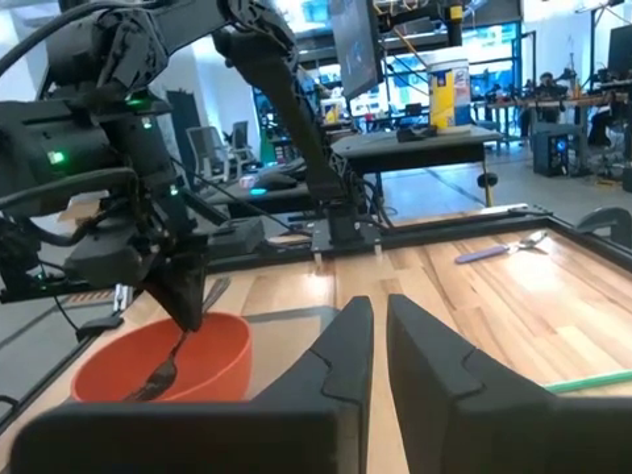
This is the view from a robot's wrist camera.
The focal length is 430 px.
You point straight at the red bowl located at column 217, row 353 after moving 5.3 in to the left and 7.8 in down.
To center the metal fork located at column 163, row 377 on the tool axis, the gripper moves 7.2 in to the left and 8.3 in down.
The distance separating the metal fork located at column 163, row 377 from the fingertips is 14.4 in.
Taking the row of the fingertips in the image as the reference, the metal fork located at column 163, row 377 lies below it.
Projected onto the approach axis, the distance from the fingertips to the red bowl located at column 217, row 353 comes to 10.3 in.
